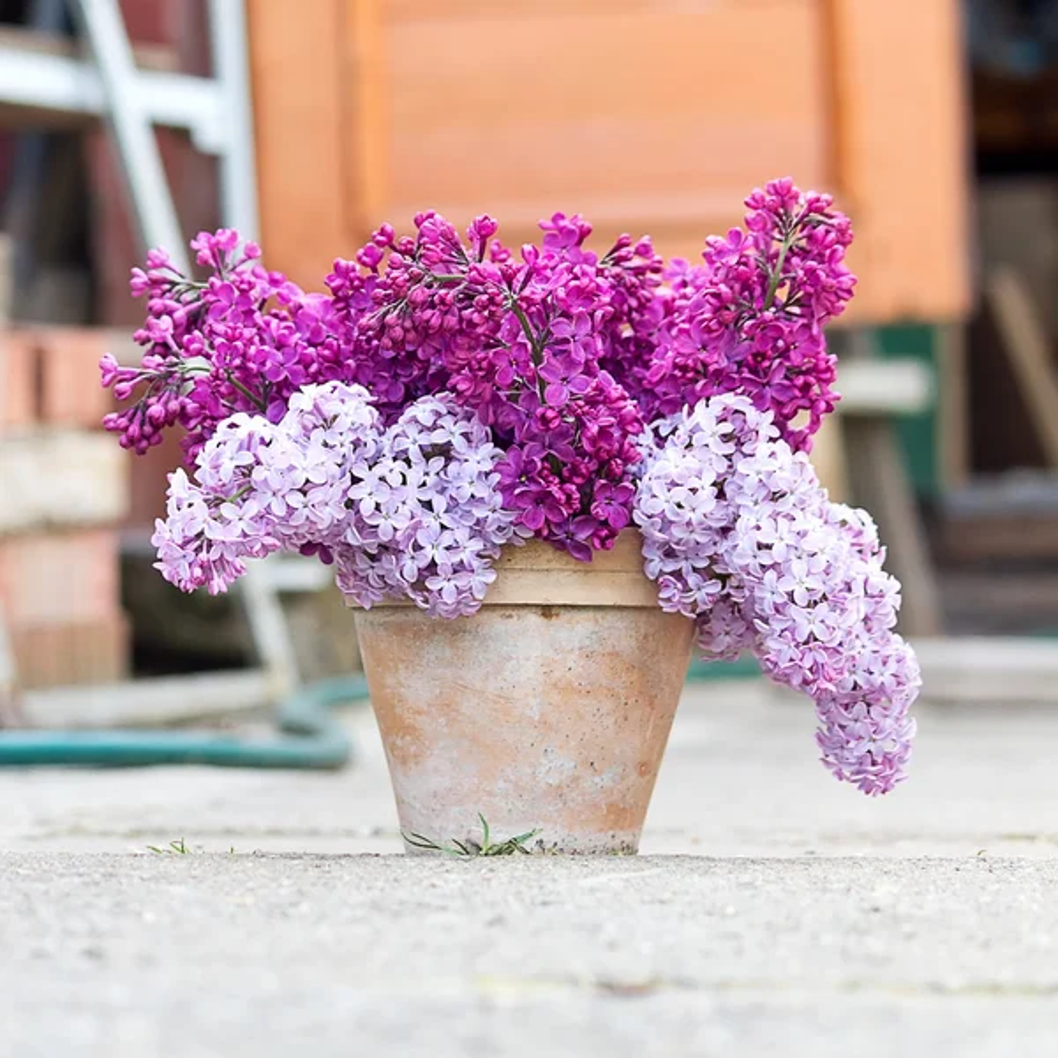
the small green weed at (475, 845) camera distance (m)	1.5
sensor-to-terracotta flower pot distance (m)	1.5
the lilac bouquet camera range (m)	1.5
